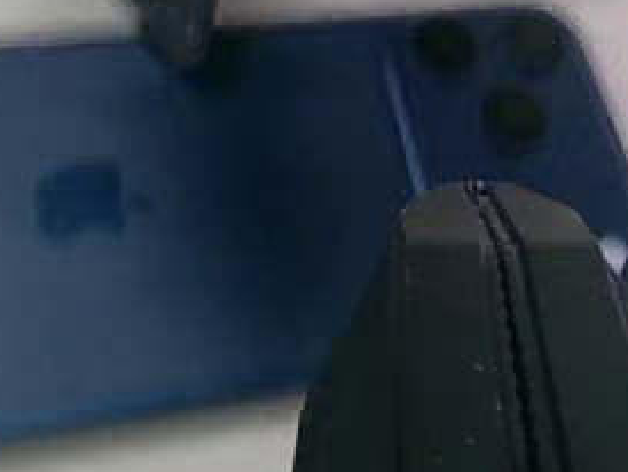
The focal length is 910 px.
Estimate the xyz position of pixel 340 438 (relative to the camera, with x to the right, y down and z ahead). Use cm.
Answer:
(0.2, 1.4, 6.5)

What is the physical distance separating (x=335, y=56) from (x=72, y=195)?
57 millimetres

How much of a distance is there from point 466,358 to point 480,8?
0.454ft

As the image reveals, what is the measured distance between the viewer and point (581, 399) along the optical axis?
6.3 cm

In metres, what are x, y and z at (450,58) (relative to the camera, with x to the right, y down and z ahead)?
(0.028, -0.036, 0.179)

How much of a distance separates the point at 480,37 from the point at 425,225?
11.5 centimetres

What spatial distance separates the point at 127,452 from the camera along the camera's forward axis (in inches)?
5.83

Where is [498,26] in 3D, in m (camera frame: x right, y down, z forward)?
(0.038, -0.044, 0.183)

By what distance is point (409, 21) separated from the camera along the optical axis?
0.184 meters

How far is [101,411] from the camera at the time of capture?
5.84 inches

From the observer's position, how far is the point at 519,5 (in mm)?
190

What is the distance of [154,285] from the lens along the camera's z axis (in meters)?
0.157

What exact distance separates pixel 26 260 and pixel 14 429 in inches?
1.10

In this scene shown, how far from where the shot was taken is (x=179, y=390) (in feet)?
0.491

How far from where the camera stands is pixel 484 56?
0.180m

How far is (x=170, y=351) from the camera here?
152mm
